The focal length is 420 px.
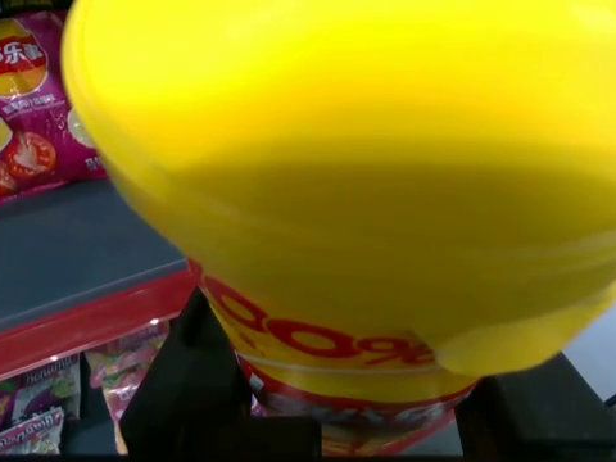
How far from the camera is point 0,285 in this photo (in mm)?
349

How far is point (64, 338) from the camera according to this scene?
0.33m

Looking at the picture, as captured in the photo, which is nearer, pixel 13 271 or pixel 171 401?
pixel 171 401

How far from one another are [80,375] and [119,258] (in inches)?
18.69

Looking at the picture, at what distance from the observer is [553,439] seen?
2.52 inches

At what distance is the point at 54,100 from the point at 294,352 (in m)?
0.44

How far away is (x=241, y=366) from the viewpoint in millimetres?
74

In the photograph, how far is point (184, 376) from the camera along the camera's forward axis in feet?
0.24

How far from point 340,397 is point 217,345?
27 mm

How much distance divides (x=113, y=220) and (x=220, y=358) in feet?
1.20

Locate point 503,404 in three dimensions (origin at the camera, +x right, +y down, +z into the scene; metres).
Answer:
(0.033, 0.029, 0.069)

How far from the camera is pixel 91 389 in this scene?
0.69 metres

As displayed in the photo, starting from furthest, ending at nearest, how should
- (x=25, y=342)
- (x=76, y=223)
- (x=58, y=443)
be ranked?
(x=58, y=443) → (x=76, y=223) → (x=25, y=342)

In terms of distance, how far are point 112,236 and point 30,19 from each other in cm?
22.4

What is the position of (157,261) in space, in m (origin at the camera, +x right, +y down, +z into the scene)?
(-0.128, 0.025, 0.355)

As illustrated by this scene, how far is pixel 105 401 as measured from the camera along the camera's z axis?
0.66 meters

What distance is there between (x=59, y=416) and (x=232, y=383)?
724 millimetres

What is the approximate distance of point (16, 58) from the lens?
15.19 inches

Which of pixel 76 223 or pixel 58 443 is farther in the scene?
pixel 58 443

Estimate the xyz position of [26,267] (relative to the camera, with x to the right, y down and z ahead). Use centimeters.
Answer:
(-24.5, 3.2, 36.2)

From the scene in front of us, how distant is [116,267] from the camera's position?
0.35 meters

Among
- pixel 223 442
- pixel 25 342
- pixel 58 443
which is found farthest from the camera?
pixel 58 443

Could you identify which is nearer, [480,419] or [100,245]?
[480,419]
